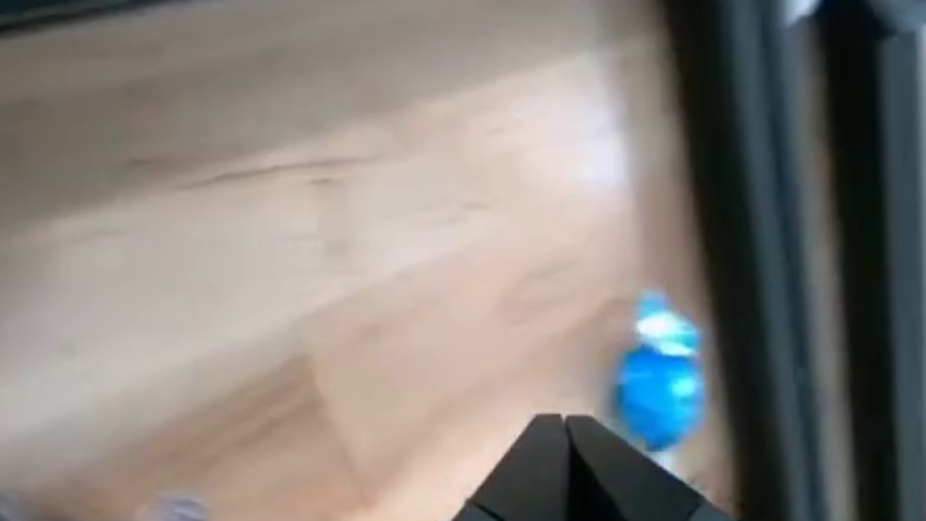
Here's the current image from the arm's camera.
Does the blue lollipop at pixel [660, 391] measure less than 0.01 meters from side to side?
no
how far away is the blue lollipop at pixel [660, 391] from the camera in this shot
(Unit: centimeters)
around 16.4 centimeters
